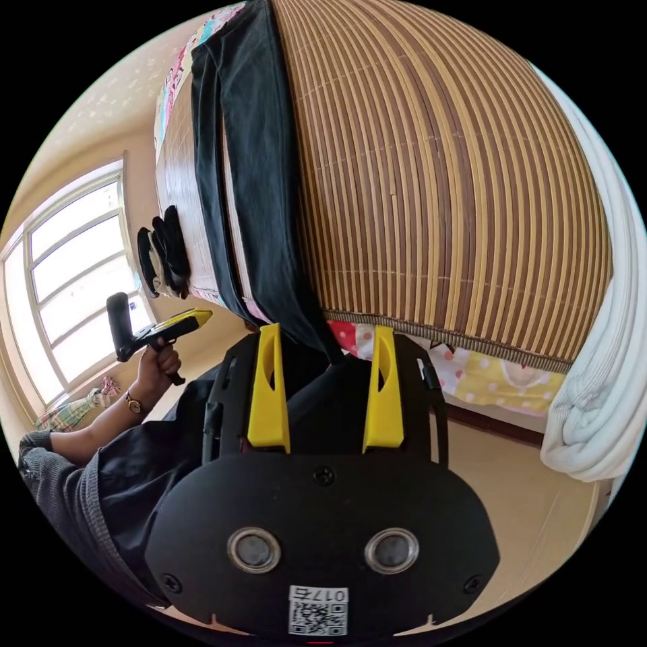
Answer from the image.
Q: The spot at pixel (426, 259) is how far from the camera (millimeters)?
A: ~125 millimeters.
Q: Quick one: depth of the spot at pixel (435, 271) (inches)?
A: ~4.9 inches.
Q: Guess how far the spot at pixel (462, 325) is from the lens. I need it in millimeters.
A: ~124 millimeters.
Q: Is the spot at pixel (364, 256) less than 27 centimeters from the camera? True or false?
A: True.
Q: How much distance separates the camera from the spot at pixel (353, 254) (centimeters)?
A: ~16.5 centimeters.
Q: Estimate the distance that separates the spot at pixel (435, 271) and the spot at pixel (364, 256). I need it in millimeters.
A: ~63 millimeters.
